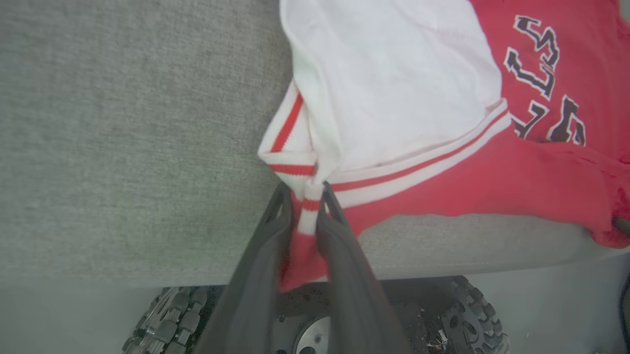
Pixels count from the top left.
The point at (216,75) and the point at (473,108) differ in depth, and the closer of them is the point at (216,75).
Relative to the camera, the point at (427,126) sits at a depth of 5.1in.
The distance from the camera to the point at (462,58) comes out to 5.3in.
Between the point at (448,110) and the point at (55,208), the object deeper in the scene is the point at (448,110).
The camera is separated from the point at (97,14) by 3.5in.
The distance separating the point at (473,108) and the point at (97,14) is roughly 7.3in.
